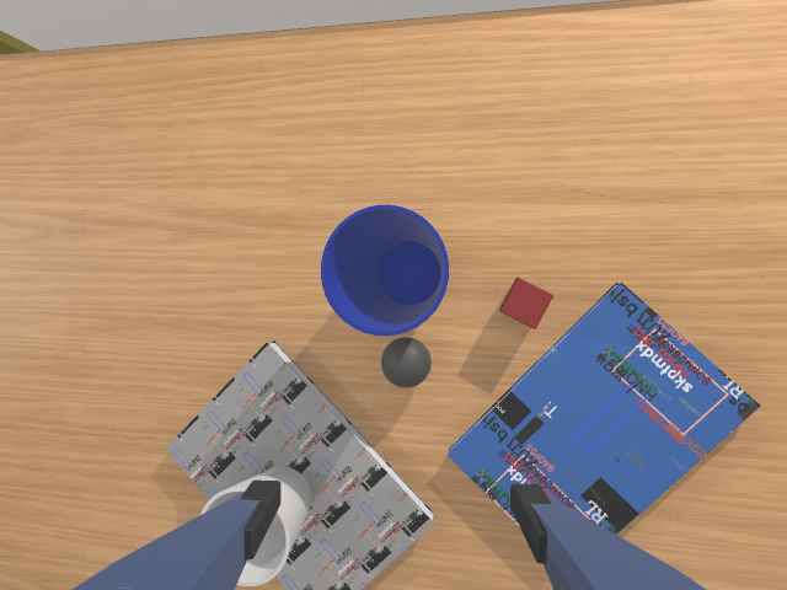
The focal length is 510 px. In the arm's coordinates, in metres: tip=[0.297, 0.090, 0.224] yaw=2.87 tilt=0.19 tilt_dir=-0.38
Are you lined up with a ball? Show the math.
Ball: pixel (406, 361)
Spot straight below the gripper: (462, 349)
Offset right in the picture: about -0.043 m
Offset up in the picture: about -0.007 m
Picture right, in the arm's axes = (cos(yaw), sin(yaw)) = (cos(2.87), sin(2.87)) = (-0.963, 0.268)
Picture up, in the arm's axes = (-sin(yaw), cos(yaw)) = (-0.268, -0.963)
Move = offset right * picture right + offset up * picture up = -0.043 * (-0.963, 0.268) + (-0.007) * (-0.268, -0.963) = (0.043, -0.005) m
New position = tip + move = (0.297, 0.090) + (0.043, -0.005) = (0.340, 0.085) m
Length of the move = sqrt(0.043^2 + (-0.005)^2) = 0.043 m
Lined up (within 0.02 m)? 0.043 >= 0.02, so no
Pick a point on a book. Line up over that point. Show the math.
Book: pixel (605, 416)
Spot straight below the gripper: (462, 349)
Offset right in the picture: about 0.115 m
Offset up in the picture: about -0.048 m
Picture right, in the arm's axes = (cos(yaw), sin(yaw)) = (cos(2.87), sin(2.87)) = (-0.963, 0.268)
Picture up, in the arm's axes = (-sin(yaw), cos(yaw)) = (-0.268, -0.963)
Move = offset right * picture right + offset up * picture up = 0.115 * (-0.963, 0.268) + (-0.048) * (-0.268, -0.963) = (-0.098, 0.077) m
New position = tip + move = (0.297, 0.090) + (-0.098, 0.077) = (0.199, 0.167) m
Length of the move = sqrt((-0.098)^2 + 0.077^2) = 0.125 m
Lined up before moving (within 0.02 m)? 0.125 >= 0.02, so no
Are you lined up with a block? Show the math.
Block: pixel (526, 302)
Spot straight below the gripper: (462, 349)
Offset right in the picture: about 0.052 m
Offset up in the picture: about 0.042 m
Picture right, in the arm's axes = (cos(yaw), sin(yaw)) = (cos(2.87), sin(2.87)) = (-0.963, 0.268)
Picture up, in the arm's axes = (-sin(yaw), cos(yaw)) = (-0.268, -0.963)
Move = offset right * picture right + offset up * picture up = 0.052 * (-0.963, 0.268) + 0.042 * (-0.268, -0.963) = (-0.061, -0.027) m
New position = tip + move = (0.297, 0.090) + (-0.061, -0.027) = (0.236, 0.063) m
Length of the move = sqrt((-0.061)^2 + (-0.027)^2) = 0.067 m
Lined up (within 0.02 m)? 0.067 >= 0.02, so no
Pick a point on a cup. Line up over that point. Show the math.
Cup: pixel (385, 271)
Spot straight below the gripper: (462, 349)
Offset right in the picture: about -0.069 m
Offset up in the picture: about 0.067 m
Picture right, in the arm's axes = (cos(yaw), sin(yaw)) = (cos(2.87), sin(2.87)) = (-0.963, 0.268)
Picture up, in the arm's axes = (-sin(yaw), cos(yaw)) = (-0.268, -0.963)
Move = offset right * picture right + offset up * picture up = -0.069 * (-0.963, 0.268) + 0.067 * (-0.268, -0.963) = (0.048, -0.083) m
New position = tip + move = (0.297, 0.090) + (0.048, -0.083) = (0.345, 0.007) m
Length of the move = sqrt(0.048^2 + (-0.083)^2) = 0.096 m
Lined up before moving (within 0.02 m)? 0.096 >= 0.02, so no
